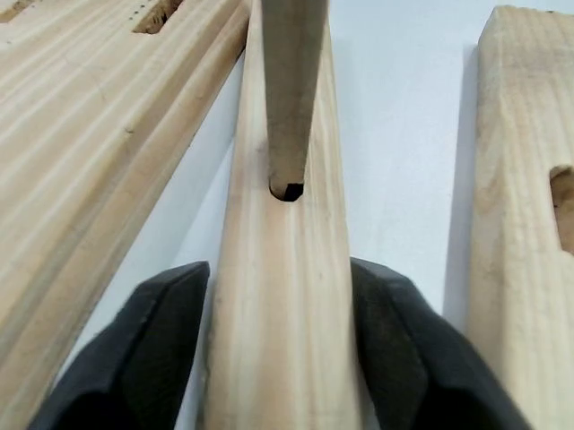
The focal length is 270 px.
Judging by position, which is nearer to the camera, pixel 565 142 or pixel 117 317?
pixel 117 317

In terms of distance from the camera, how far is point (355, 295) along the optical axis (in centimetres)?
8.6

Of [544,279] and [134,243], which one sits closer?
[544,279]

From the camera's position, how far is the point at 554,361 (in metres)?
0.072

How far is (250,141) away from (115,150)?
52mm

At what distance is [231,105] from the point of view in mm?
155

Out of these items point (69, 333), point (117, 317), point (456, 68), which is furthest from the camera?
point (456, 68)

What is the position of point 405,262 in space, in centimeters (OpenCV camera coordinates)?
(5.0, 1.1, 11.1)

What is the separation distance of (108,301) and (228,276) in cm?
5.5

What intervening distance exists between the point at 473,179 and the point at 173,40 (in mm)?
162

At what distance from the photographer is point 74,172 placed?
9.9cm

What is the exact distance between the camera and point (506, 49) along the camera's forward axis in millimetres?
137

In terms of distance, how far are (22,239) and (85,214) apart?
0.019 m

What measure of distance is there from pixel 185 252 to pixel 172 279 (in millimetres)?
40

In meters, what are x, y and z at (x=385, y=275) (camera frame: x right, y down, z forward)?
(0.028, 0.011, 0.076)

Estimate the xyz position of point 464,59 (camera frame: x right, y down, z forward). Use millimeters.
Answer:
(111, -108, 166)

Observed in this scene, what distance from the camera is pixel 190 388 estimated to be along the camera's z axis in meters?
0.087

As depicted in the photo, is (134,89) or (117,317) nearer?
(117,317)

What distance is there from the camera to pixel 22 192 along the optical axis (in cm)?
9.4

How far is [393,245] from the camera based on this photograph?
11.5cm

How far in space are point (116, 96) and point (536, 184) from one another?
17.1 cm

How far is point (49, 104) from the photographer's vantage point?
0.381 feet

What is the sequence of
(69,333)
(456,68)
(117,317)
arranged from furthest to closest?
(456,68)
(69,333)
(117,317)
